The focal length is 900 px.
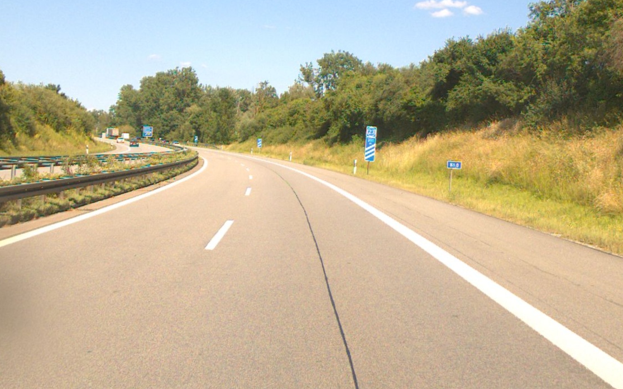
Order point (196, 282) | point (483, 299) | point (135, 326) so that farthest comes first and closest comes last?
point (196, 282) → point (483, 299) → point (135, 326)

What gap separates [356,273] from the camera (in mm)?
11567

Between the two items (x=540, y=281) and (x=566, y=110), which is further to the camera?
(x=566, y=110)

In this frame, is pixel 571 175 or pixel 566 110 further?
pixel 566 110

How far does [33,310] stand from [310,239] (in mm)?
7779

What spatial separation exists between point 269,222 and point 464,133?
36011 millimetres

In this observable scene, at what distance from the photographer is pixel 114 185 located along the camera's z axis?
109ft

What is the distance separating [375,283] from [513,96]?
4321 centimetres

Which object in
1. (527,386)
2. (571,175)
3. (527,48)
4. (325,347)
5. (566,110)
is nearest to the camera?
(527,386)

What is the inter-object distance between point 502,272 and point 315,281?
2.52 m

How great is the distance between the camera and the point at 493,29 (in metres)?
55.4

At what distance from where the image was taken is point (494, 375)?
631 cm

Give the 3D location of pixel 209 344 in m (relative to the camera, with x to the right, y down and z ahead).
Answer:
(-0.84, 1.16, 7.44)

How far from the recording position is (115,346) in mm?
7246

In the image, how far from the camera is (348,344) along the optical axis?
23.9 ft

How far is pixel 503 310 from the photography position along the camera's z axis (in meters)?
8.88

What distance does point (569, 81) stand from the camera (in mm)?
41993

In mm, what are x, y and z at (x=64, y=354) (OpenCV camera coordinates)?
(-1897, 1171, 7010)

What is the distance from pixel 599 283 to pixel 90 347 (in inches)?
241

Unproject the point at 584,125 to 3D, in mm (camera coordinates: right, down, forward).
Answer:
(10978, -2647, 36022)

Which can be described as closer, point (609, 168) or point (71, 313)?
point (71, 313)

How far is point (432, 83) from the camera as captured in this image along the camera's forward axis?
3008 inches

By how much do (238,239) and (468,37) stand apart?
1941 inches
